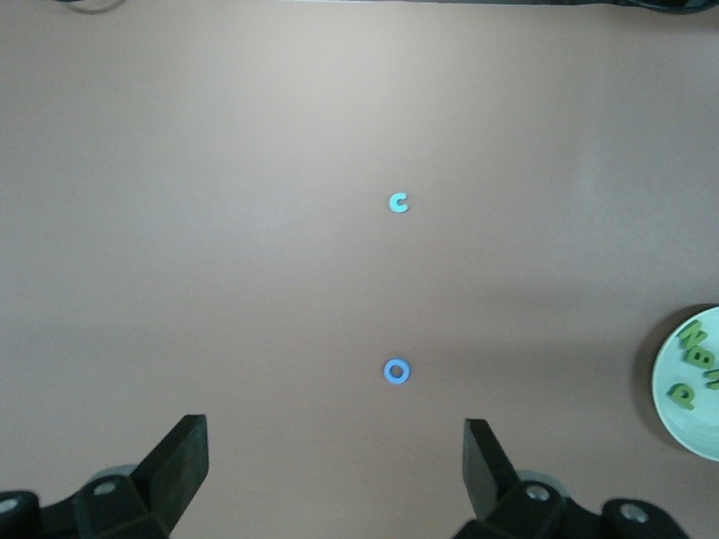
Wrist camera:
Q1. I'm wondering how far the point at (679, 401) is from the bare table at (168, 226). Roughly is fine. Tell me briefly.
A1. About 71 cm apart.

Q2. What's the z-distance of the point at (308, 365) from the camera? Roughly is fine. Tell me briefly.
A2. Maybe 59 cm.

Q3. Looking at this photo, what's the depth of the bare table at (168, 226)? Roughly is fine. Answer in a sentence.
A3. The bare table at (168, 226) sits about 59 cm away.

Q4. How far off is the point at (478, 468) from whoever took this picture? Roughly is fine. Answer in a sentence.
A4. I'd say 13 cm.

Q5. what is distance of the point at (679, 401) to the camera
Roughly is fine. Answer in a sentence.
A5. It's roughly 55 cm from the lens.

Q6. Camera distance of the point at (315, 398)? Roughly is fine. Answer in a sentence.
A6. It's 59 cm away.

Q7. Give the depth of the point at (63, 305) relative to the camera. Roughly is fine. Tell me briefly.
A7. Somewhere near 60 cm.

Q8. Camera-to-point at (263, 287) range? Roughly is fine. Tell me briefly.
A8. 59 cm or so.

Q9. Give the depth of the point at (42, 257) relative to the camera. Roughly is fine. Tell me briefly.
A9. Roughly 60 cm from the viewpoint.

